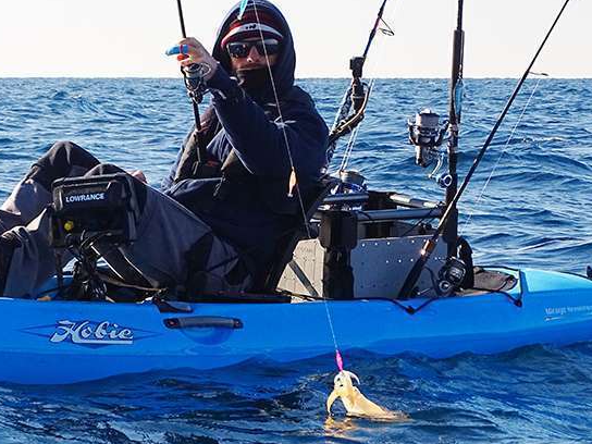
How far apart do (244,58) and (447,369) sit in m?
2.10

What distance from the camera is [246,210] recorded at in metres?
6.34

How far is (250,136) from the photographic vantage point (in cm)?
570

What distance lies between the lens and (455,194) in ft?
23.1

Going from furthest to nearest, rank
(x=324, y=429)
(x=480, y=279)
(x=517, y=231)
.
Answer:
(x=517, y=231) → (x=480, y=279) → (x=324, y=429)

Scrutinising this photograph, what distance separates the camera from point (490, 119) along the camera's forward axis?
2887 centimetres

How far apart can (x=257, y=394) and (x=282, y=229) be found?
3.33 ft

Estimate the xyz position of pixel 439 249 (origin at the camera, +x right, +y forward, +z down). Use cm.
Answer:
(88, 712, 17)

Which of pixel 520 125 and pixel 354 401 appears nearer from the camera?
pixel 354 401

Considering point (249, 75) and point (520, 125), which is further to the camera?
point (520, 125)

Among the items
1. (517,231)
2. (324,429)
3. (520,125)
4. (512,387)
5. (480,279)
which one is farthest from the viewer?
(520,125)

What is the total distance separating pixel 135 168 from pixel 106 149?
3.23m

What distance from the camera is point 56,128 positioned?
2334 cm

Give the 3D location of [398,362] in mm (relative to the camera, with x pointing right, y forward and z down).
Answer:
(581, 6548, 795)

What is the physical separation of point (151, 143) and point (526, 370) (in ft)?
46.4

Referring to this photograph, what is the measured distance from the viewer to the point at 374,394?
236 inches

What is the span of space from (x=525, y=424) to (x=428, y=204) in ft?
6.88

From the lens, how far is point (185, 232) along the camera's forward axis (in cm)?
614

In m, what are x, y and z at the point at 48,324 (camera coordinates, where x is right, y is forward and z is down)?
(-1.28, 5.99, 0.53)

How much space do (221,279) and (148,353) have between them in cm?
62

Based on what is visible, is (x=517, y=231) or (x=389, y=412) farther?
(x=517, y=231)

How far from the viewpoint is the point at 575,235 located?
37.9 ft

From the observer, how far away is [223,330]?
20.5ft
